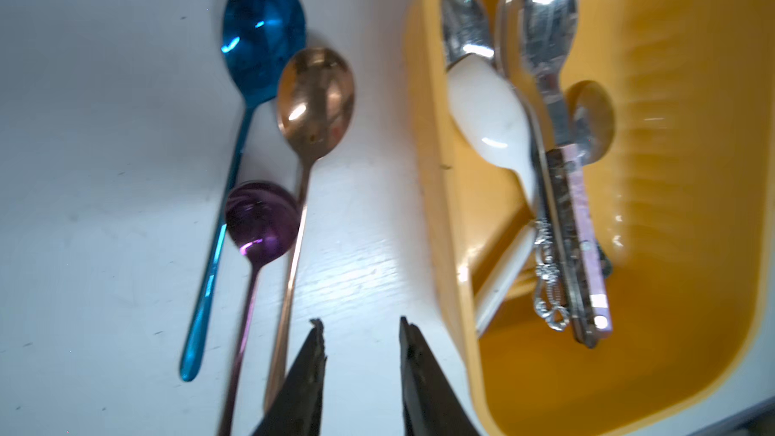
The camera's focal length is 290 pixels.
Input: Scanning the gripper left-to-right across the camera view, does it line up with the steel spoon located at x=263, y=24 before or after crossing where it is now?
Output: before
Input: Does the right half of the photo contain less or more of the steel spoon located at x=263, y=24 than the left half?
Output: less
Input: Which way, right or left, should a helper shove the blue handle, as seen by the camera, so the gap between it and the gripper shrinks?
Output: right
